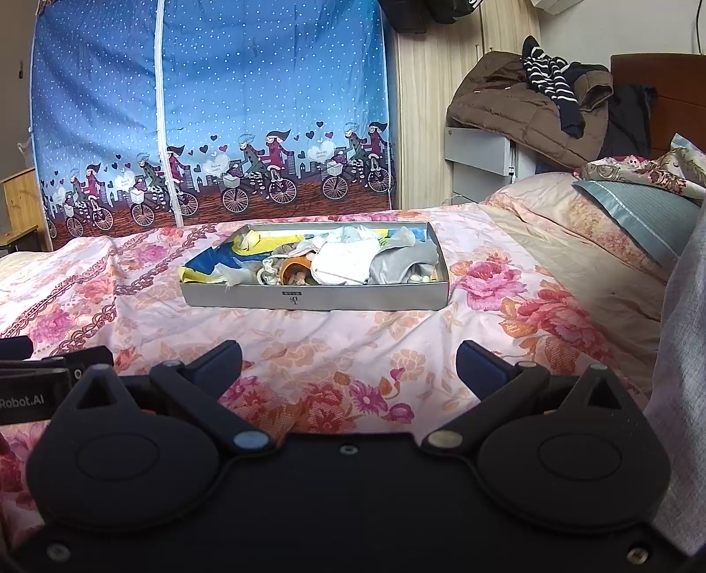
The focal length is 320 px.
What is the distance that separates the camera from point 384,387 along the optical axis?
10.83 inches

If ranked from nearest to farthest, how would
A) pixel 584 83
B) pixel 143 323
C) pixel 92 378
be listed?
pixel 92 378, pixel 143 323, pixel 584 83

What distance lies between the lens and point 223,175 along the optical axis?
3.429 feet

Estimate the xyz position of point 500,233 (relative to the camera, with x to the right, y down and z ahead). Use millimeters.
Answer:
(289, -70, 590)

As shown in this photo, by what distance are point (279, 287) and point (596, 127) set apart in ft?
2.89

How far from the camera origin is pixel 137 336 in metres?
0.34

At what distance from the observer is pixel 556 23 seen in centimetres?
89.3

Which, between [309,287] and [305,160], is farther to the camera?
[305,160]

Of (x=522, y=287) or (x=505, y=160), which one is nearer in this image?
(x=522, y=287)

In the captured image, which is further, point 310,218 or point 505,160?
point 505,160

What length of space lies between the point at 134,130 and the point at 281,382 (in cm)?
111.0

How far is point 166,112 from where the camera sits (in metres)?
0.90

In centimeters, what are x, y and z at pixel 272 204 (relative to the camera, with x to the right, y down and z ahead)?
(-28.0, -23.0, 113.6)

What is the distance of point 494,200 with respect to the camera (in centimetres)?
76.5

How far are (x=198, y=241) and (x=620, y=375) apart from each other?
0.72m

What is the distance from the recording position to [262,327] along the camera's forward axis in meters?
0.36

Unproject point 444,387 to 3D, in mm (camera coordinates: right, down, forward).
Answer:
(81, 103, 264)

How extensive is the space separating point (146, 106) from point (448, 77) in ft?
3.66

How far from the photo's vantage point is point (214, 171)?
1.03m

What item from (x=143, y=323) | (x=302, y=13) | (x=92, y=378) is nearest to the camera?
(x=92, y=378)

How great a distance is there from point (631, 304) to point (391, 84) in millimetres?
1065

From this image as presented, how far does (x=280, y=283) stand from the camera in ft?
1.35

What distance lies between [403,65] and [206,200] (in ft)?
2.87
